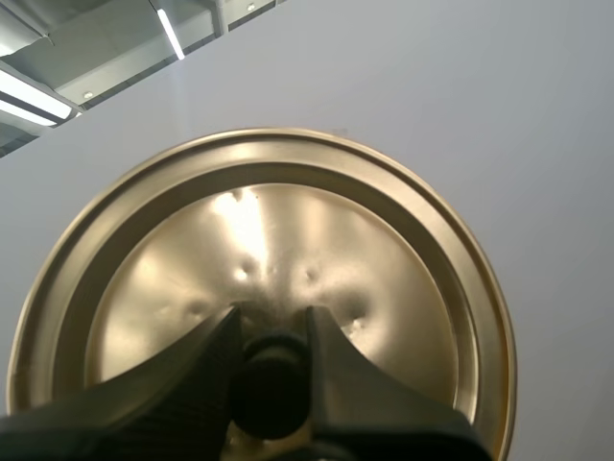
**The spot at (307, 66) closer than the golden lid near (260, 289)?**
Nope

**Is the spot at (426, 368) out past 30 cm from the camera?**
Nope

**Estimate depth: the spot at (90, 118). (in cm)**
Roughly 32.9 cm from the viewpoint.

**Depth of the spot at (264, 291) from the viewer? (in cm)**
The camera is 13.4 cm from the spot at (264, 291).

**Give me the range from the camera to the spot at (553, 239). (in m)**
Roughly 0.325 m.

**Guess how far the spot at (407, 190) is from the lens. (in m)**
The depth is 0.137 m.

